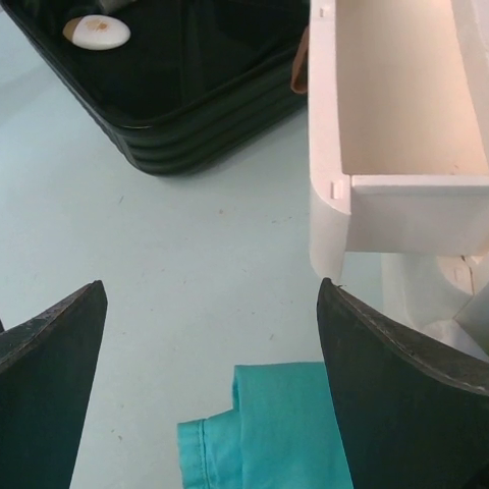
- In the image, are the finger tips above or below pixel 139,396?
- Above
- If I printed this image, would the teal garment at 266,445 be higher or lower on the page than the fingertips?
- Lower
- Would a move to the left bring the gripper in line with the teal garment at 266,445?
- No
